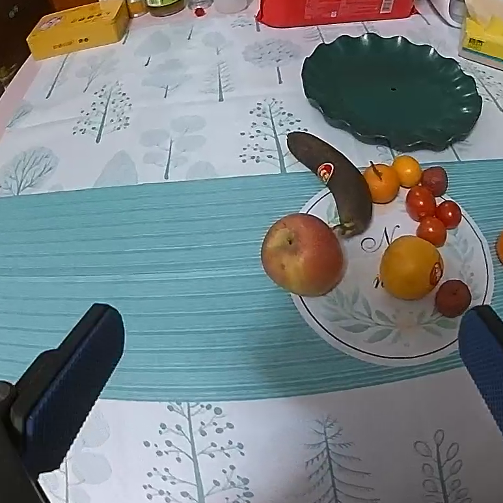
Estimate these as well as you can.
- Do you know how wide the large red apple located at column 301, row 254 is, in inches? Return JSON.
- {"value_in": 2.7}
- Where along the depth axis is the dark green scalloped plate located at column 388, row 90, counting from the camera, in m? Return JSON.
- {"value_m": 0.518}
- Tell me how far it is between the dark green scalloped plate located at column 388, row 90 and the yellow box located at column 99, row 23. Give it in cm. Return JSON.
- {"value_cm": 49.3}
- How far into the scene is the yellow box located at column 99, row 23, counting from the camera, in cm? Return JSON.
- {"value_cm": 59.3}
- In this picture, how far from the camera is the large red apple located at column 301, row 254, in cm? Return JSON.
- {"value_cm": 30.7}
